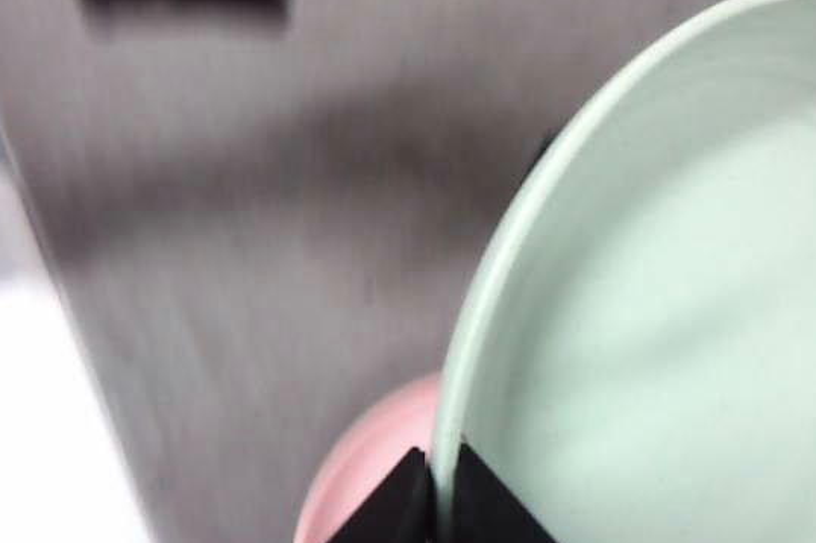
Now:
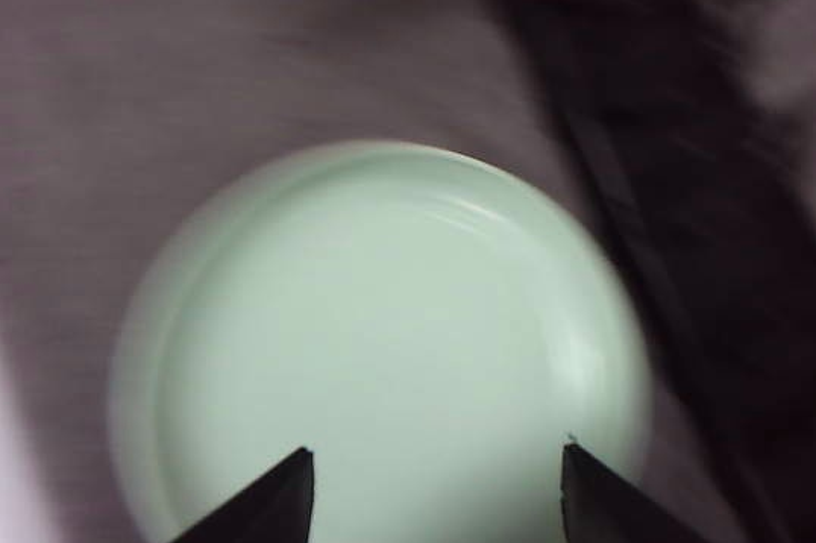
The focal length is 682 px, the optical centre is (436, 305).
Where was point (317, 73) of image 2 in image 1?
[405, 327]
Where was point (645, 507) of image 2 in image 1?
on the gripper
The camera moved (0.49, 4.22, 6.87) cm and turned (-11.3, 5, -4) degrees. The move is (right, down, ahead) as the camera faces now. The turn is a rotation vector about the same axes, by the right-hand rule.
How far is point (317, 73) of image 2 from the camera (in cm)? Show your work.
In image 1: (405, 327)
Lens distortion: small
With the camera's turn undone = (405, 327) rotated by (11.3, -5, 4) degrees = (347, 187)
Disparity in y = 187 - 73 = 114 px
Pixels from centre = 187 - 305 = -118 px
Depth = (focal length × move down - pixels from centre × move ahead) / disparity = (682 × 4.22 - (-118) × 6.87) / 114 = (2878.04 - (-810.66)) / 114 = 3688.7 / 114 = 32.4 cm
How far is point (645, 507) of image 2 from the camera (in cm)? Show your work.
In image 1: it moves with the camera, so can't triangulate
Depth by eye ≈ 9.5 cm
